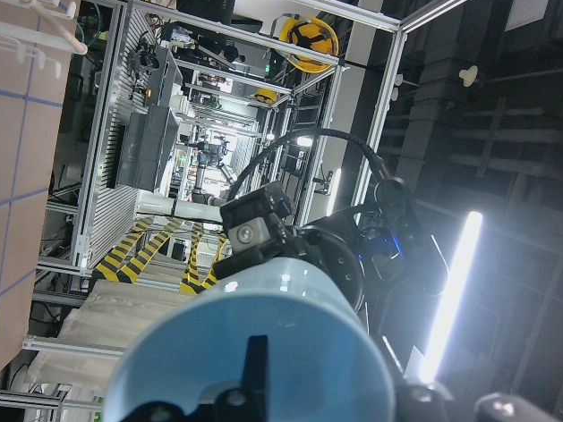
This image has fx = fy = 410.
- Less than 3 feet between the lens and the spot at pixel (146, 23)? (yes/no)
- no
- Estimate how far the spot at pixel (108, 313) lies from the spot at pixel (146, 23) in the physical scene. In feet, please.
- about 5.6 feet
- How far from the camera would you say the spot at pixel (379, 17) is (feet)?
- about 4.1 feet
- Camera-to-spot at pixel (80, 366) range (feet)?
- about 6.7 feet
- Estimate the camera's range to the spot at pixel (296, 315). In feet, please.
- about 0.4 feet
- Does the spot at pixel (108, 313) appear closer to the camera than the spot at pixel (61, 85) in this picture? (yes/no)
- no
- Estimate the camera's range to the spot at pixel (34, 97). In feet, please.
- about 3.2 feet
